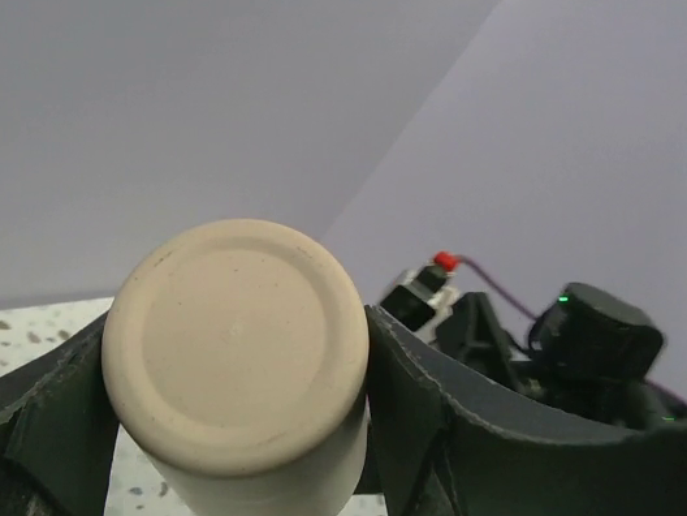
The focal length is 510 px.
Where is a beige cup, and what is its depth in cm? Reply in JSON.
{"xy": [237, 339], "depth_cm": 11.2}
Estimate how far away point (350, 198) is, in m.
1.05
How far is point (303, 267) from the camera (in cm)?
12.2
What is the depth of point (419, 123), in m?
0.96
